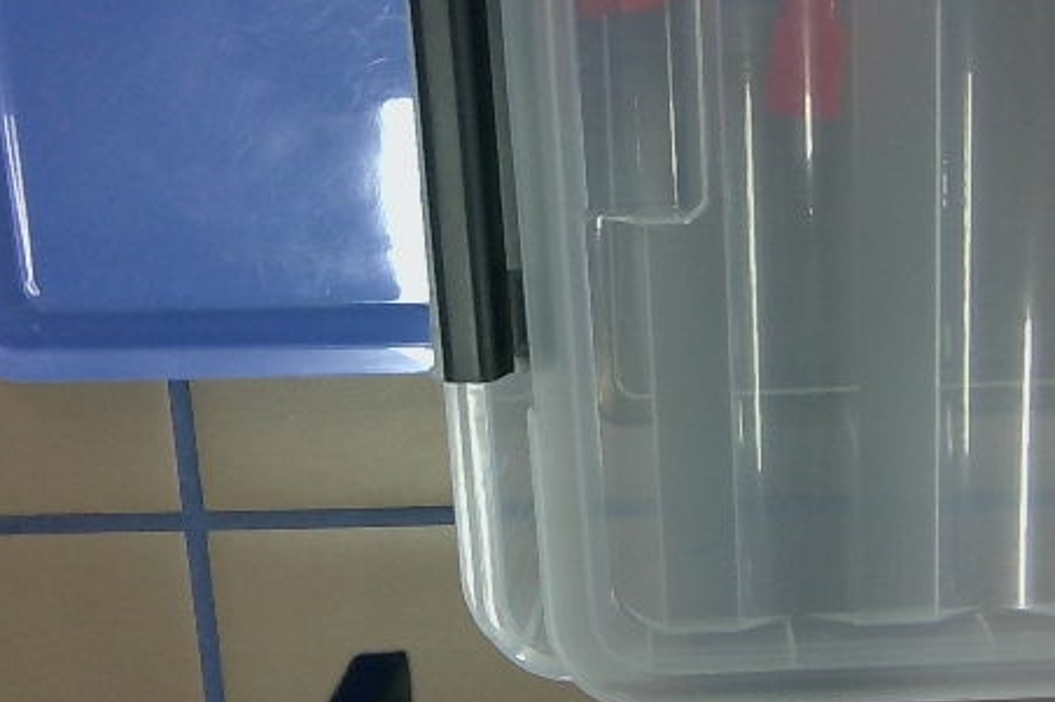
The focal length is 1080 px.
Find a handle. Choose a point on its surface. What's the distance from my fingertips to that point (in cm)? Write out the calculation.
Where the fingertips would meet: pixel (734, 671), depth ≈ 16.0 cm
Handle: pixel (453, 50), depth ≈ 28.8 cm
Ahead = object depth − fingertip depth = 28.8 − 16.0 = 12.8 cm
Right of the fingertips ≈ -6.5 cm
Down from the fingertips ≈ -11.9 cm
Total distance = √(ahead² + right² + down²) = √(12.8² + (-6.5)² + (-11.9)²) = 18.6 cm
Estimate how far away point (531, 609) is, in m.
0.33
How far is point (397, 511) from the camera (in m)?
0.51
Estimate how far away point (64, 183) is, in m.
0.47
